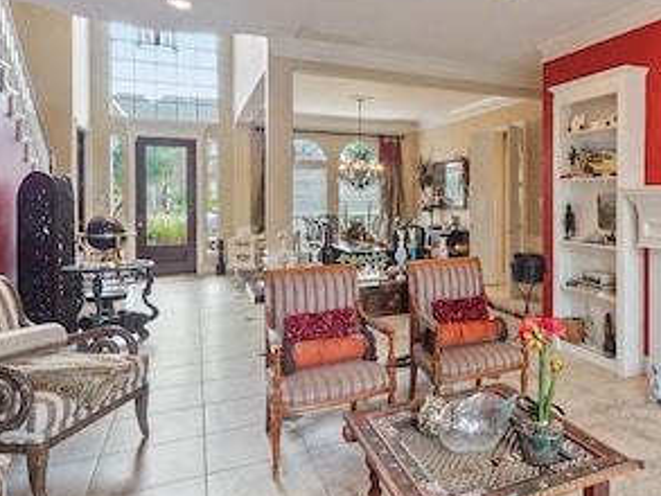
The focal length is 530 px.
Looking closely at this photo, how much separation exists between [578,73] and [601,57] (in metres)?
0.32

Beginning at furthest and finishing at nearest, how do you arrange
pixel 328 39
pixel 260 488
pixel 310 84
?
pixel 310 84
pixel 328 39
pixel 260 488

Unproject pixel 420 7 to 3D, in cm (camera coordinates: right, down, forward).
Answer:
(69, -179, 380)

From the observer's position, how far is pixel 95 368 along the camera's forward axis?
10.4 ft

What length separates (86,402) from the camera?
2.98 metres

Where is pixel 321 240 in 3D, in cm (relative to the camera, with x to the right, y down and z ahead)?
(0, -16, 931)

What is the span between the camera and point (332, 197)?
10.7 m

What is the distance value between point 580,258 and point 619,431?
185cm

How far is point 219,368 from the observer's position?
471cm

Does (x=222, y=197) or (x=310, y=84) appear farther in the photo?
(x=222, y=197)

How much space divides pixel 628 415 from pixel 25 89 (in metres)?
6.22

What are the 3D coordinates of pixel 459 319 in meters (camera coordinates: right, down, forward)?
(0.91, 0.48, 3.56)

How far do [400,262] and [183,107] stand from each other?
5.44 m

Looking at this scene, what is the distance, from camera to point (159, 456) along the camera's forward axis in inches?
127

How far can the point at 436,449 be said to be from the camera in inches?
80.0

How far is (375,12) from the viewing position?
3981 mm

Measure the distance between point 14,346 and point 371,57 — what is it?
348cm

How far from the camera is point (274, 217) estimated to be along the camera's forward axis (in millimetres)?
5213

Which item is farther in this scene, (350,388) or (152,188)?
(152,188)

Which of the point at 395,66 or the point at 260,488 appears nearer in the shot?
the point at 260,488

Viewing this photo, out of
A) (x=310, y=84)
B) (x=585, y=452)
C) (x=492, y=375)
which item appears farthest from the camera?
(x=310, y=84)

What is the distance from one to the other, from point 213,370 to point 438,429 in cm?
287

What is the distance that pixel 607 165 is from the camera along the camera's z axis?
12.4 ft
